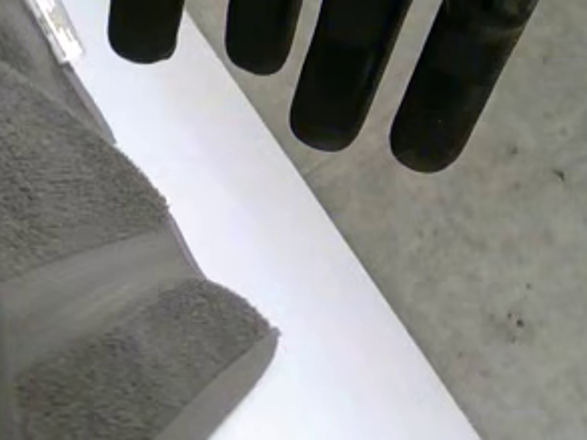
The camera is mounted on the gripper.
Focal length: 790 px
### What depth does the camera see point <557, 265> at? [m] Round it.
0.64

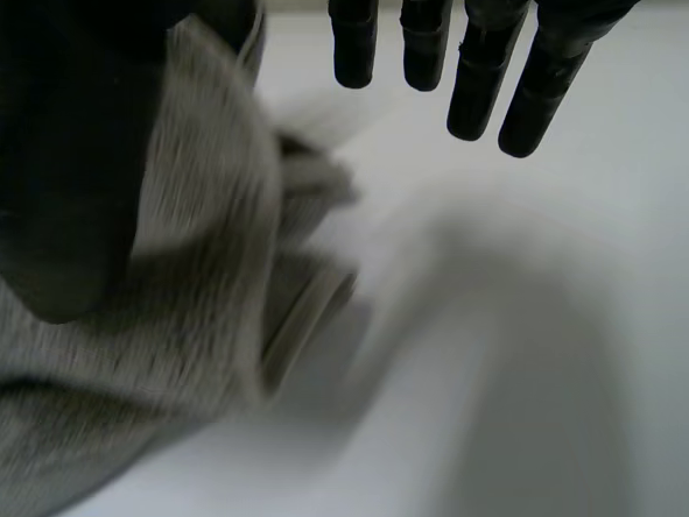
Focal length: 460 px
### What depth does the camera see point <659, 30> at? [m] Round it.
0.47

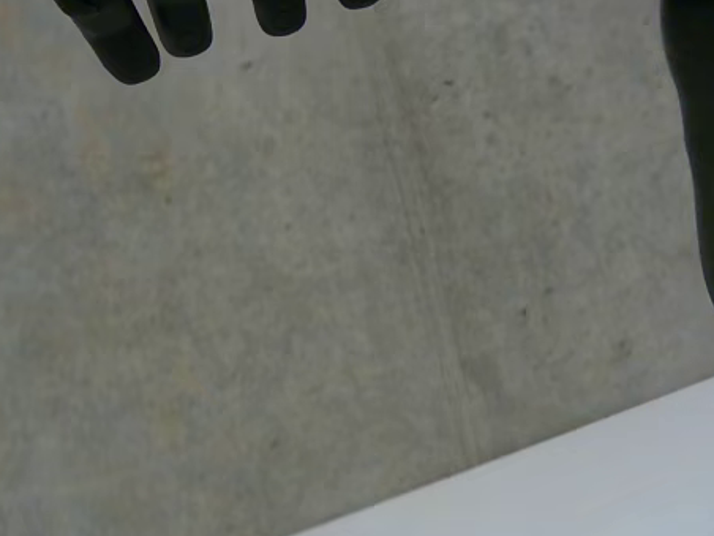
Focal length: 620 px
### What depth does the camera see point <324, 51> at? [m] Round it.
0.64

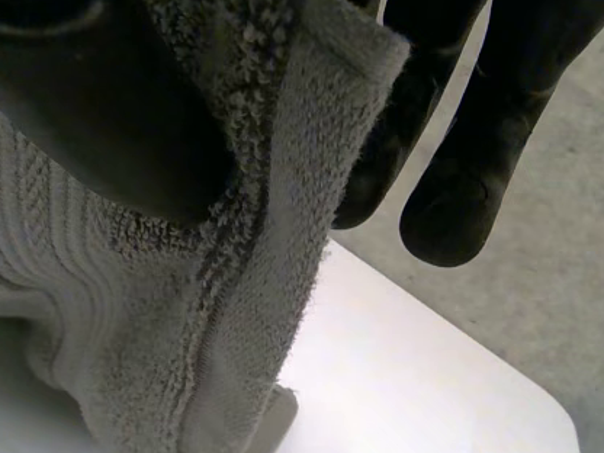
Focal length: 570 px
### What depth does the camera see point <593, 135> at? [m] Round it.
0.65

